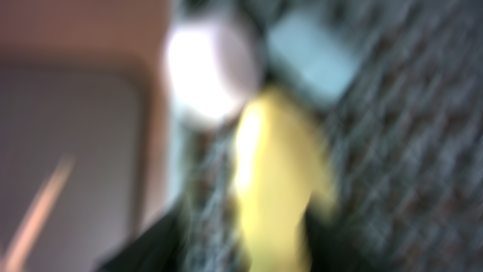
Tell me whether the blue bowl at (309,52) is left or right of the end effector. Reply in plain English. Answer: Aligning the TCP with the blue bowl at (309,52) requires a shift to the right.
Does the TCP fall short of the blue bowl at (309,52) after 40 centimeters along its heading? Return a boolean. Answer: false
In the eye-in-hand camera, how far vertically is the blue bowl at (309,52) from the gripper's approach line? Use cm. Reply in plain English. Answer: On the wrist cam picture, the blue bowl at (309,52) is away from where the fingers aim, vertically, by 4.1 centimeters up.
